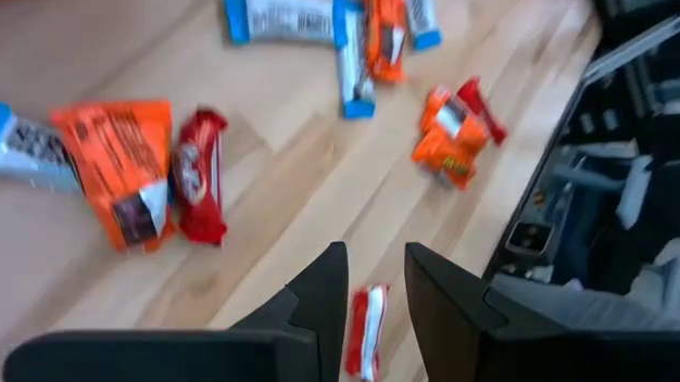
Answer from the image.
Query: What's the distance between pixel 116,275 and pixel 436,83 (centimeters)?
Result: ~31.1 cm
Query: What's the distance between the red-and-white candy at 367,330 and pixel 175,23 (centimeters)?
Result: ~25.9 cm
Query: What's the distance between pixel 264,174 and pixel 252,288 (centimeters)?
Result: ~8.1 cm
Query: What's the distance between pixel 124,257 and pixel 278,224 (centimeters)?
Result: ~9.8 cm
Query: How far is the red-and-white candy at 367,330 from me, looking through this camera (centimeters)?
Result: Around 28.5 cm.
Query: Guess how far pixel 252,288 is from the lens. In centimeters, please.
Result: It's about 24.7 cm away.
Query: What's the depth of pixel 264,174 in this frame (centimeters)?
Result: It's roughly 25.1 cm from the lens.
Query: is pixel 116,275 more distant from the lens than pixel 278,224
Result: No.
